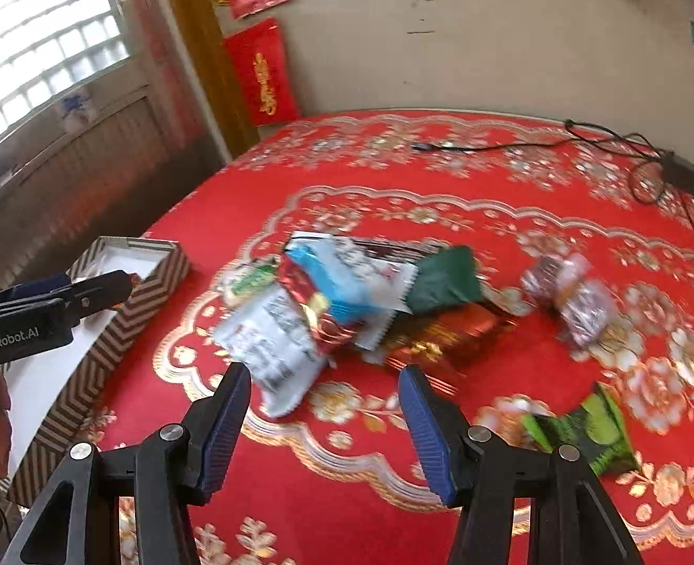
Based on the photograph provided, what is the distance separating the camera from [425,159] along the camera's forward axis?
38.9 centimetres

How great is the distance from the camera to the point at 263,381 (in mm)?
191

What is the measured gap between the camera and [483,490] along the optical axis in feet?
0.186

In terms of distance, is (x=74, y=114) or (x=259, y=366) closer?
(x=259, y=366)

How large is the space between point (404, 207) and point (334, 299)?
0.178m

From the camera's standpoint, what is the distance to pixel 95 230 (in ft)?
1.643

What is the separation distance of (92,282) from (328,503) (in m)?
0.175

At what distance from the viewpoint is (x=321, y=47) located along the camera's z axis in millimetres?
540

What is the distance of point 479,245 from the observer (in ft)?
0.855

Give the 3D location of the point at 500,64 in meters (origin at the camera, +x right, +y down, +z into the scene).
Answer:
(0.277, -0.382, 0.428)

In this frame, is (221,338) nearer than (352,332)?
No

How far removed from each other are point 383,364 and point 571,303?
0.129 meters

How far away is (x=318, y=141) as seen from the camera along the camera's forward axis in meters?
0.513

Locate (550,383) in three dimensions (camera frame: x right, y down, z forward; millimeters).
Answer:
(128, 60, 165)

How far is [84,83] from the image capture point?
379mm

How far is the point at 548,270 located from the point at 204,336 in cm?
26.8

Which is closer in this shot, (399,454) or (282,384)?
(399,454)

